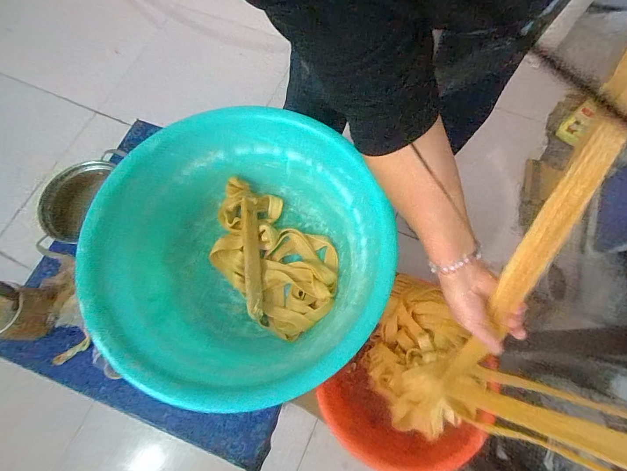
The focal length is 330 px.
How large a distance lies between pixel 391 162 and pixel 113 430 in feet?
3.406

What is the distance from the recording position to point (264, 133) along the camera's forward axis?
546 mm

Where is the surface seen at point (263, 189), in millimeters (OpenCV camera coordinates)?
(-98, -90, 643)

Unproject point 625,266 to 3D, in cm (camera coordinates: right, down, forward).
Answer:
(85.8, 8.4, 90.5)

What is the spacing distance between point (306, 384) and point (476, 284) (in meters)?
0.248

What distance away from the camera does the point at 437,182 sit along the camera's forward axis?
0.374m

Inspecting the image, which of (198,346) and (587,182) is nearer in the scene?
(587,182)

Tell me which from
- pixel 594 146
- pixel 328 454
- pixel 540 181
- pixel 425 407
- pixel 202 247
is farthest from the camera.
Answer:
pixel 540 181

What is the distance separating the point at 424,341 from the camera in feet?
2.396

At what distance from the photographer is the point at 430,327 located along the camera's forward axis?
0.738 meters

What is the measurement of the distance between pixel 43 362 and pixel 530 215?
1278 mm

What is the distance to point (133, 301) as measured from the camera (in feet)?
1.608

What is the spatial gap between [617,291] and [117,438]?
1.436 metres

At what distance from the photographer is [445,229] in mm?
387

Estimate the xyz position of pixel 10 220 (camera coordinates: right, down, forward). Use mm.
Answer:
(-1004, -50, 1088)

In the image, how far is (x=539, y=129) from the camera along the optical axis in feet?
3.749

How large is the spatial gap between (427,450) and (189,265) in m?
0.662

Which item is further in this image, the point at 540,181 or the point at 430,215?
the point at 540,181

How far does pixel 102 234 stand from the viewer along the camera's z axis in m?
0.463

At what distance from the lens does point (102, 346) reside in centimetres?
40.0

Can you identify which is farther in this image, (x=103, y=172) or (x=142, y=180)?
(x=103, y=172)

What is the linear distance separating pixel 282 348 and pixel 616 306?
37.52 inches

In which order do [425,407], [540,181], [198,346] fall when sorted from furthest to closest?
[540,181] → [425,407] → [198,346]
